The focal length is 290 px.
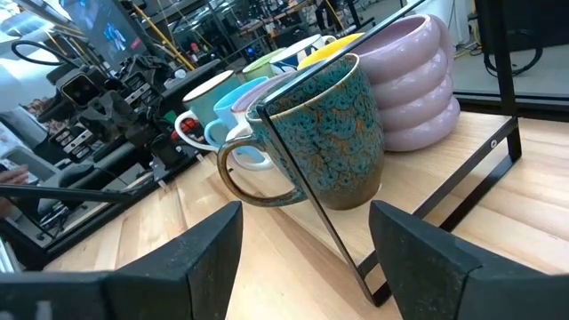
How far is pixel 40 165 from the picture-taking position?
267.0cm

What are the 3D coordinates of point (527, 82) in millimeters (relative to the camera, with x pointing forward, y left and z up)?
(1635, -1407, 455)

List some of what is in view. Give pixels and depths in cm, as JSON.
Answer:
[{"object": "dark mug", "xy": [324, 133], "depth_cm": 21.1}]

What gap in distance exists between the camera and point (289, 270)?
0.298 metres

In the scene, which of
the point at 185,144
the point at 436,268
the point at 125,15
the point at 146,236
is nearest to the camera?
the point at 436,268

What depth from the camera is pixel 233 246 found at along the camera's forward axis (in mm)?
90

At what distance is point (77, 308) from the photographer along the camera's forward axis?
1.36 inches

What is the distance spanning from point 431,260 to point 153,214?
585mm

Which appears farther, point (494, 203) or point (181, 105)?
point (181, 105)

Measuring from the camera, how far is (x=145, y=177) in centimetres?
75.1

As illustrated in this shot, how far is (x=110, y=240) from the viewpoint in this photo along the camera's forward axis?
1.860 feet

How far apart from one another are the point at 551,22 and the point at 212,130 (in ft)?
7.374

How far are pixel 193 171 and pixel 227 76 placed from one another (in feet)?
0.959

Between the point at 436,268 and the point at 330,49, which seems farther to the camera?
the point at 330,49

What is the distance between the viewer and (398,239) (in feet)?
0.271

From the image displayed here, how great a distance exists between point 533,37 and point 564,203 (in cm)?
218.8

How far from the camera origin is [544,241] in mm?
209

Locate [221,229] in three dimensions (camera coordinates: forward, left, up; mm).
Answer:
(81, 17, -19)
